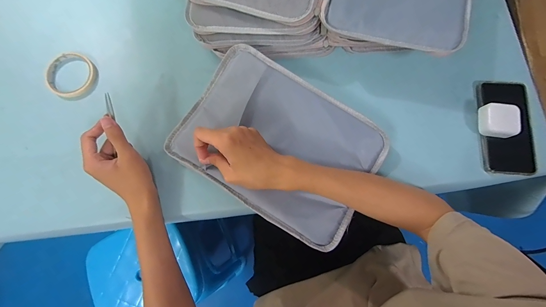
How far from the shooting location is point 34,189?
1.437 ft

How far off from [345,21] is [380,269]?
48.7 cm

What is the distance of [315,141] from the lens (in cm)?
41.9

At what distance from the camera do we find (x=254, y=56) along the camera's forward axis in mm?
427

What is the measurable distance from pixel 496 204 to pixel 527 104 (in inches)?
9.52

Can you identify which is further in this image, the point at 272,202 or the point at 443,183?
the point at 443,183

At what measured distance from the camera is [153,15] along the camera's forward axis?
522 millimetres

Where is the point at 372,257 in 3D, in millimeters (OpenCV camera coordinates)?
(216, 227, 547)

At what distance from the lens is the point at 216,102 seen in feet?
1.39

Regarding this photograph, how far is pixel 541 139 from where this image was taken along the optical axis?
43.4cm

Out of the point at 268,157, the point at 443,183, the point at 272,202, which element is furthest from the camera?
the point at 443,183

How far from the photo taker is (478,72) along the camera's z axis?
45.8 centimetres

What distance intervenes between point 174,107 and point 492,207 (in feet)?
2.39

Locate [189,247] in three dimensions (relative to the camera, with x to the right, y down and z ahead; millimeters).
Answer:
(-232, 262, 697)

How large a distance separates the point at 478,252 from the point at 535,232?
1.56m

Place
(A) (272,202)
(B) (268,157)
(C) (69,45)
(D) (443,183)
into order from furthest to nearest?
(C) (69,45) > (D) (443,183) > (A) (272,202) > (B) (268,157)

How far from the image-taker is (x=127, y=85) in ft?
1.55

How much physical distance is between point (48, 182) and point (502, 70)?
2.755 feet

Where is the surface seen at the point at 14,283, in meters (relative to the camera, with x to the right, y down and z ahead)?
(-1.148, 0.578, 1.112)

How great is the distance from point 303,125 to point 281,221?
0.527 feet

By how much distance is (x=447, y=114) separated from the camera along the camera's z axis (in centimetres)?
45.6

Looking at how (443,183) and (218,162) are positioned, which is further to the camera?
(443,183)
